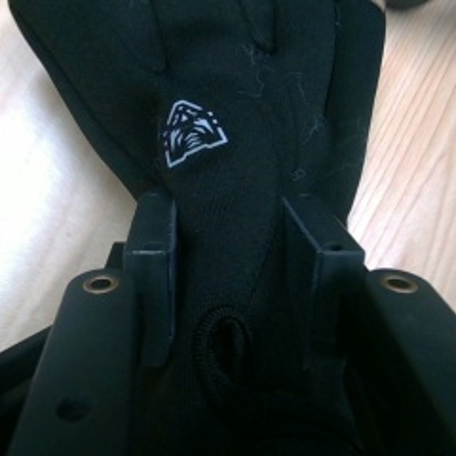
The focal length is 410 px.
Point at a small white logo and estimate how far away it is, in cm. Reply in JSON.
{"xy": [192, 133], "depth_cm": 10.2}
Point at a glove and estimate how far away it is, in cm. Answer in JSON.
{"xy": [219, 90], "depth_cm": 10.7}
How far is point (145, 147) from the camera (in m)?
0.113
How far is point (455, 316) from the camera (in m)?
0.067
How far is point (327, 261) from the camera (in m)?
0.081
